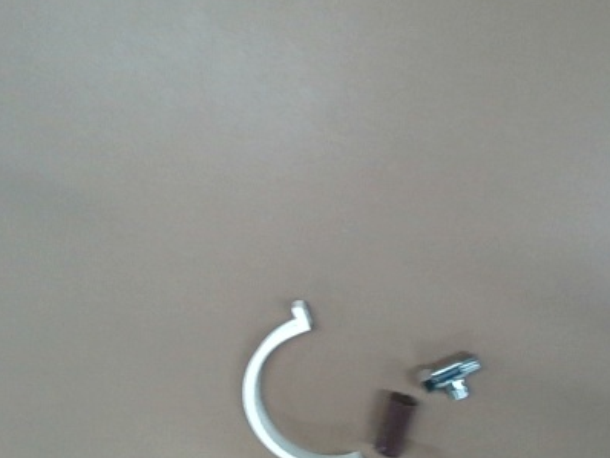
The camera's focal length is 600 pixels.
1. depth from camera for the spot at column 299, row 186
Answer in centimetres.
59.3
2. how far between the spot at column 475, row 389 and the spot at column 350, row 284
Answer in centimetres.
17.0
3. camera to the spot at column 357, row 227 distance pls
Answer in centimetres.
58.9
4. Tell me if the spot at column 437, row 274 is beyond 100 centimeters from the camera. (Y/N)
N.
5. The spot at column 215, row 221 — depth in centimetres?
61.0
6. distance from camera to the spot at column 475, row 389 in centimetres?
58.7
